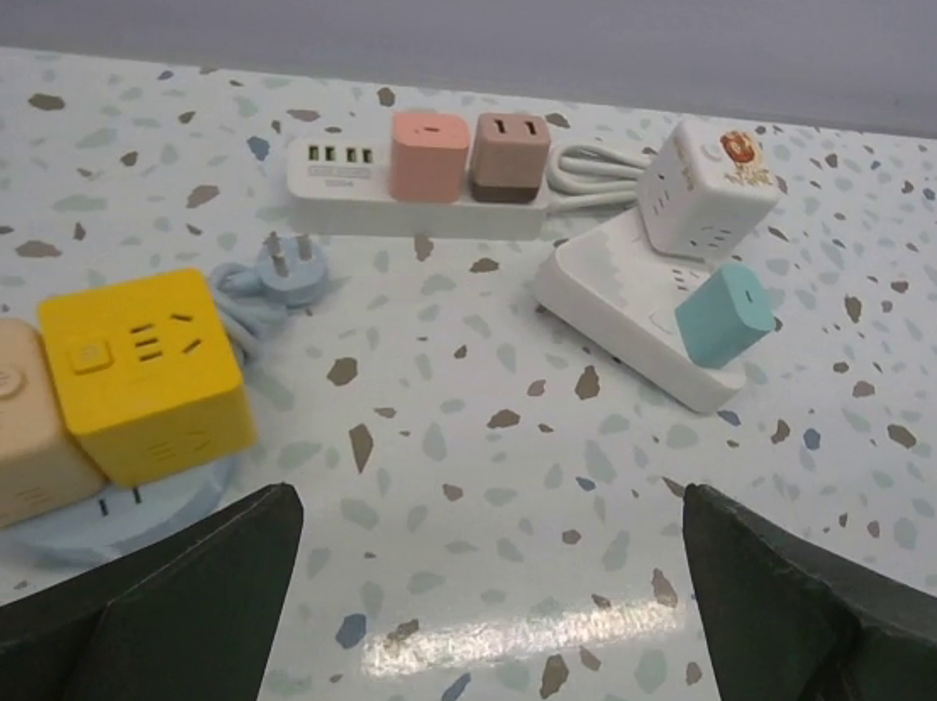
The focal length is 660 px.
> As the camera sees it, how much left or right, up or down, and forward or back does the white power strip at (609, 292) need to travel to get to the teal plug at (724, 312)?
2.3 inches to the right, 0.5 inches down and 0.8 inches back.
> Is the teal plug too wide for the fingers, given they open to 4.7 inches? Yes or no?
No.
